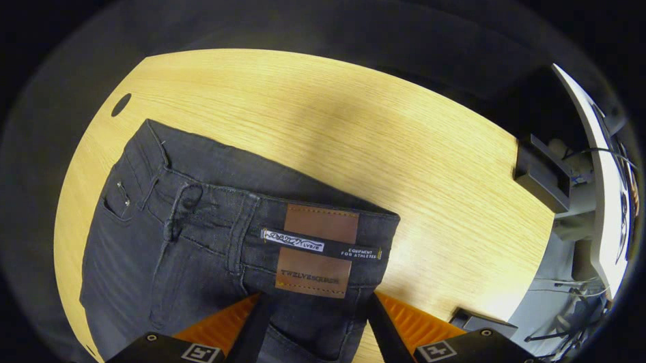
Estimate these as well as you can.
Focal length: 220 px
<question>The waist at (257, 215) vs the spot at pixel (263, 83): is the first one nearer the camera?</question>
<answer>yes</answer>
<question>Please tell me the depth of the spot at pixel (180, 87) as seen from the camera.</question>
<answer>9.0 in</answer>
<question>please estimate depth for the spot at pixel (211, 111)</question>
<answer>8.0 in</answer>
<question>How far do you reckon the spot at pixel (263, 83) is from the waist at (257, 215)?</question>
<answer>6.3 in</answer>
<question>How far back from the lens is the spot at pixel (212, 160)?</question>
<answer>6.9 in</answer>
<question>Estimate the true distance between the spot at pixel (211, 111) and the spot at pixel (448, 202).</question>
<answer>9.6 in</answer>
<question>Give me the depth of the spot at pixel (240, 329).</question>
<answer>3.2 in</answer>
